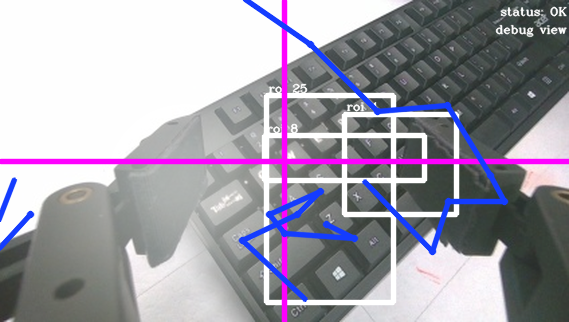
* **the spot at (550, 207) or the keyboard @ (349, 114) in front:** The spot at (550, 207)
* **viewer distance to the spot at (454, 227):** 8cm
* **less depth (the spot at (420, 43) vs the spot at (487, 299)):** The spot at (487, 299)
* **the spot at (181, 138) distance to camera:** 9cm
